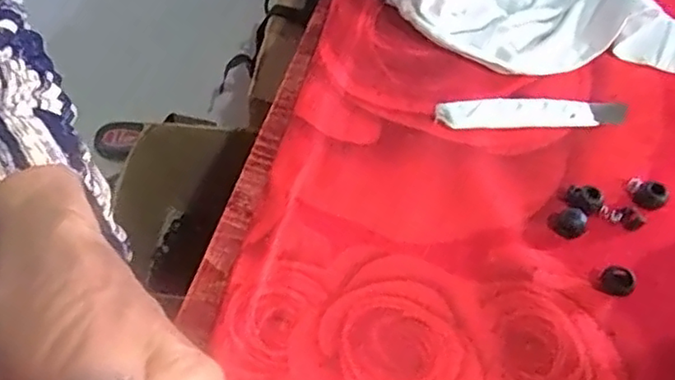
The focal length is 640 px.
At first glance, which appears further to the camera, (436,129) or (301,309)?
(436,129)

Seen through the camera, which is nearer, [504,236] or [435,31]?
[504,236]

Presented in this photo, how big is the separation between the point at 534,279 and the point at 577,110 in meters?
0.127

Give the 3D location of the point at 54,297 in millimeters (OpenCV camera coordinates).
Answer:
(-88, 33, 199)

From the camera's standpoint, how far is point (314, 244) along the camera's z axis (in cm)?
32.5

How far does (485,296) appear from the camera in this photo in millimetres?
311

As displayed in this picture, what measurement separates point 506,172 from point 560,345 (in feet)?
0.345

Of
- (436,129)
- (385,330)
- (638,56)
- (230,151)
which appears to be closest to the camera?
(385,330)

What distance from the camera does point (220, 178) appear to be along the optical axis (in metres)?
0.816

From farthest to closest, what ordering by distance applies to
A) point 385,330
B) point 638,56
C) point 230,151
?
point 230,151
point 638,56
point 385,330

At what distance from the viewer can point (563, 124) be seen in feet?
1.276

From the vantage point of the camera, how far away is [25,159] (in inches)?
10.02

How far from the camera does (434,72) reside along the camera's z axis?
403 millimetres

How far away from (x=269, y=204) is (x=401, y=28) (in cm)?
16.2

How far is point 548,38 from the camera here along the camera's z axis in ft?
1.365

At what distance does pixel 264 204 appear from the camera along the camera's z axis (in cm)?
34.2

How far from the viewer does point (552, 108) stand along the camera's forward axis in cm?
39.0

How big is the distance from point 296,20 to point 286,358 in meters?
0.673

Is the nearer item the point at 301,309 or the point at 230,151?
the point at 301,309

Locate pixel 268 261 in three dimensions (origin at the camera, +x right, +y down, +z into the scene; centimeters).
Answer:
(-3.4, 3.5, 31.8)

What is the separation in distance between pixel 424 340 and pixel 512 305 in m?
0.047

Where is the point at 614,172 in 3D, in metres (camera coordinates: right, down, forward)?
(0.158, -0.010, 0.366)

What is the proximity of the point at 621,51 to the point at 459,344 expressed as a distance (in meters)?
0.242
